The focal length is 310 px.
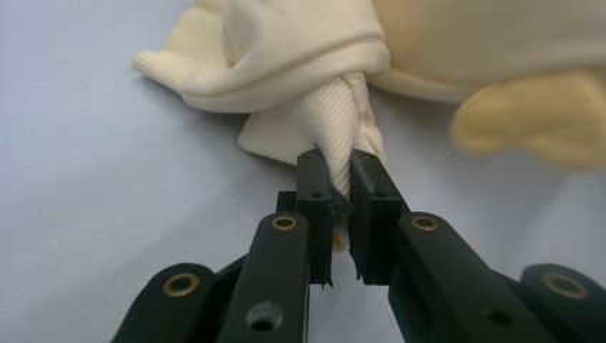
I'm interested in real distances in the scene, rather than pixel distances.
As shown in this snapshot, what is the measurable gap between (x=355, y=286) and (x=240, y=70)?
0.085 metres

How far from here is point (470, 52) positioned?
4.87 inches

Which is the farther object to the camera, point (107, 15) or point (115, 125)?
point (107, 15)

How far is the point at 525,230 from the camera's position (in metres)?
0.143

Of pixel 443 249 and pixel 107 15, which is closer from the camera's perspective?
pixel 443 249

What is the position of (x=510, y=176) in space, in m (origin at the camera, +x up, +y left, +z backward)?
(-0.003, -0.108, -0.160)

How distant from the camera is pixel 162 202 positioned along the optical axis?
0.382 feet

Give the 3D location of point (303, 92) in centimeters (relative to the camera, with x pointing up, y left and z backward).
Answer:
(2.6, 0.0, -10.1)

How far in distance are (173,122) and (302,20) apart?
0.074 metres

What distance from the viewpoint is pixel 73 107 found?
0.131 metres

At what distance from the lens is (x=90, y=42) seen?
0.505 ft

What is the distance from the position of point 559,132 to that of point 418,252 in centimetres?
10.3

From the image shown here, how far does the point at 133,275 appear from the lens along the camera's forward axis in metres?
0.101

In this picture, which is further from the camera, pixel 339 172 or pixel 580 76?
pixel 580 76

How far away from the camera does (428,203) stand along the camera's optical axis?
0.459 feet

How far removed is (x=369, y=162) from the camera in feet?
0.313

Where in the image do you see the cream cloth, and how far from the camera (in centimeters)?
(336, 129), 10.1 centimeters

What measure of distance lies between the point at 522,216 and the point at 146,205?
16.7 cm
